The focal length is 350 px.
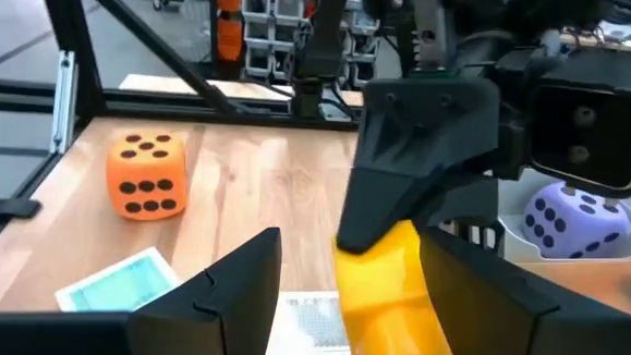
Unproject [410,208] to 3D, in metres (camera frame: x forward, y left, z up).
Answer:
(0.143, -0.039, -0.013)

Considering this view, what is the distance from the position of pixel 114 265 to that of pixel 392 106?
1.044 feet

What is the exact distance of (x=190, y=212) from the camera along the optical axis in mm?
438

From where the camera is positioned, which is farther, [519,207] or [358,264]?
[519,207]

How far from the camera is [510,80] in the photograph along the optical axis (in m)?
0.153

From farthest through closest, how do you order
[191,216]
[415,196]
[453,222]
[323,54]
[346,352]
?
[323,54] → [191,216] → [346,352] → [453,222] → [415,196]

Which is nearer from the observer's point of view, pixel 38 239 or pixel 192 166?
pixel 38 239

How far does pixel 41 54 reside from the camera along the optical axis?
2630 millimetres

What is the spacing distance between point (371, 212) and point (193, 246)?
318 mm

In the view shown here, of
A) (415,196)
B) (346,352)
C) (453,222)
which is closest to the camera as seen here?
(415,196)

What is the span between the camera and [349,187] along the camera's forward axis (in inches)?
5.49

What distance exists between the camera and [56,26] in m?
0.494

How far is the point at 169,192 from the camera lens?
0.401 meters

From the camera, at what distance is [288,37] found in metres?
2.076

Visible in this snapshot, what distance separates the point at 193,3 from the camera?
7.803 ft

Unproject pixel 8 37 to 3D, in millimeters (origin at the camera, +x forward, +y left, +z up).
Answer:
(2686, 2362, 1076)

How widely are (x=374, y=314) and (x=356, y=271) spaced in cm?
1.5

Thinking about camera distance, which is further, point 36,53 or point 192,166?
point 36,53

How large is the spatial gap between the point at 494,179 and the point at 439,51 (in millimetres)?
60

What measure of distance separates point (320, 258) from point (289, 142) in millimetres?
253

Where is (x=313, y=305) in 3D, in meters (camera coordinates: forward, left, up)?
(0.337, 0.002, -0.123)

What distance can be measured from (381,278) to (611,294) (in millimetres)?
447

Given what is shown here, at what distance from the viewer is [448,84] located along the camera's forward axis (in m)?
0.137
